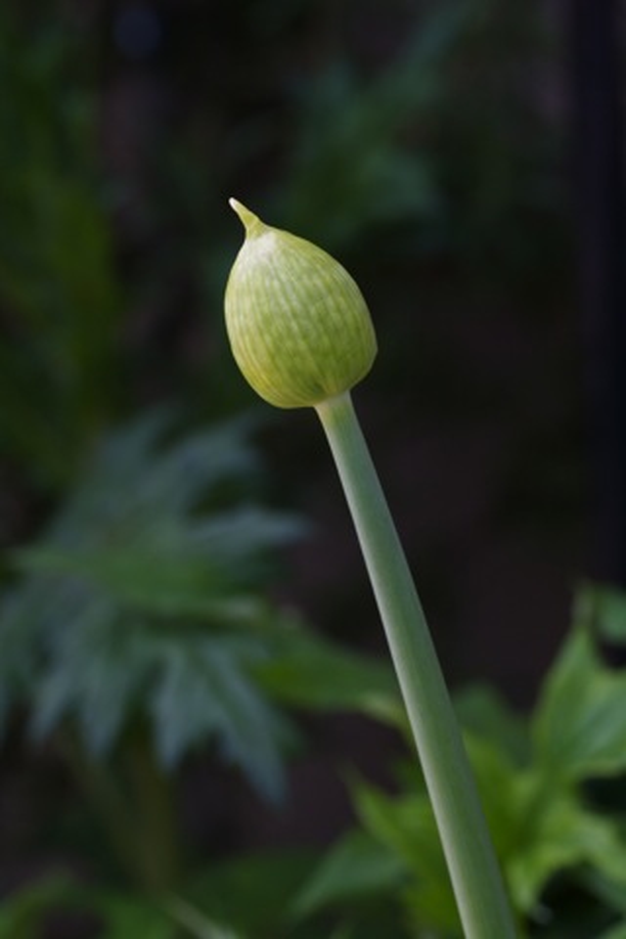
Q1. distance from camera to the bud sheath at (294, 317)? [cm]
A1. It's roughly 55.8 centimeters from the lens.

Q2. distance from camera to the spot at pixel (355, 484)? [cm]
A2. It's roughly 56.2 centimeters from the lens.

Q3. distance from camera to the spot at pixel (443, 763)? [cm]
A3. It's roughly 56.8 centimeters from the lens.

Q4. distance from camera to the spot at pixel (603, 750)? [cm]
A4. It's roughly 76.4 centimeters from the lens.

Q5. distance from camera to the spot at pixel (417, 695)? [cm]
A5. It's roughly 56.7 centimeters from the lens.

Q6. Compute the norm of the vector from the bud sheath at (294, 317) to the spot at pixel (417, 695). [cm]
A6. 9.2 centimeters or so.

